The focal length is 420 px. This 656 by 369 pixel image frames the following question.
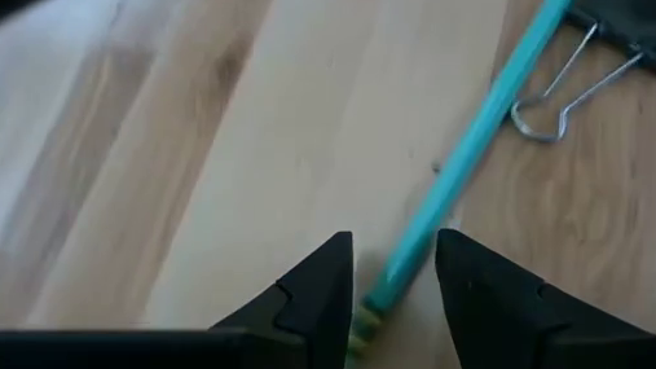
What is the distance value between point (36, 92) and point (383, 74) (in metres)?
0.15

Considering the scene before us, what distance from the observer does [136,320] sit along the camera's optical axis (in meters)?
0.13

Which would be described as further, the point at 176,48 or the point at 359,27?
the point at 176,48

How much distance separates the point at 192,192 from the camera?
144mm

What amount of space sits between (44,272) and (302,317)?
130 mm

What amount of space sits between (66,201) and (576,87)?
17.7cm

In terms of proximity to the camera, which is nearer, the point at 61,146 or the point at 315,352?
the point at 315,352

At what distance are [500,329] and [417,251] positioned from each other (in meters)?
0.04

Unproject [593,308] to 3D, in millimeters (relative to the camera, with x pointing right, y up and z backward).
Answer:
(41, -19, -62)

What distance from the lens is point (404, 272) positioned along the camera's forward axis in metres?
0.11

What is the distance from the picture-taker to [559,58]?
11.8 centimetres

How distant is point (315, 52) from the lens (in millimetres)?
149

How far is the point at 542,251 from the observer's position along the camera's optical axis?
0.336ft

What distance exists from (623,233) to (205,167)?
12.6 centimetres

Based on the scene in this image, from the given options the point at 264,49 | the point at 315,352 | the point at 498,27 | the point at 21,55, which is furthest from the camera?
the point at 21,55

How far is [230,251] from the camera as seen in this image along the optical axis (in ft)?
0.43

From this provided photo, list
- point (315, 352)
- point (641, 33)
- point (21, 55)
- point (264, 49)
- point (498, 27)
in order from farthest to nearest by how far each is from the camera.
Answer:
point (21, 55) > point (264, 49) > point (498, 27) > point (641, 33) > point (315, 352)

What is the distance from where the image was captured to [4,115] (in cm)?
19.1

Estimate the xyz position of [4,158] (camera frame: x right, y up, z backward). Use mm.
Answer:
(-132, 11, -180)

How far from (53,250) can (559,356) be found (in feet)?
0.53

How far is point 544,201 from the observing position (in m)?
0.11

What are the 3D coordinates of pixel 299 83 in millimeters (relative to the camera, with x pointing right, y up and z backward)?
(-10, 35, -146)

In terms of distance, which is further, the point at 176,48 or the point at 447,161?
the point at 176,48
